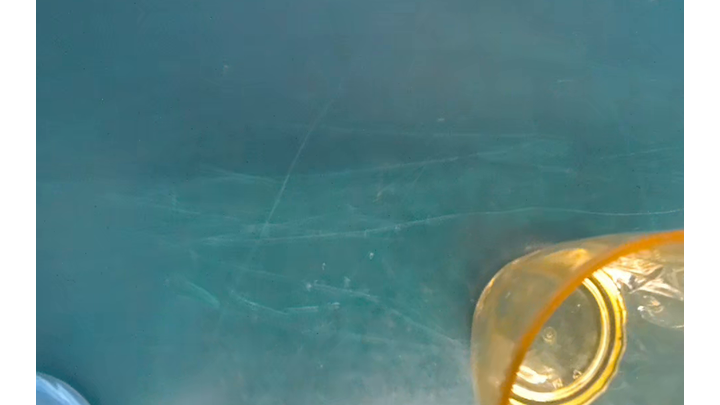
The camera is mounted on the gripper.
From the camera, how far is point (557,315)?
approx. 16.9 cm
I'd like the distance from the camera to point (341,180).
approx. 17.7 cm
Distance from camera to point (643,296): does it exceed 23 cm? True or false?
false
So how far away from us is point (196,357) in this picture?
approx. 18.0 cm
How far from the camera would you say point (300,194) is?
approx. 17.8 cm
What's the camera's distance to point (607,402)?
approx. 16.6 cm
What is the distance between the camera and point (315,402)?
approx. 17.6 cm
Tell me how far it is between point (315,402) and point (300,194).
approx. 7.6 cm
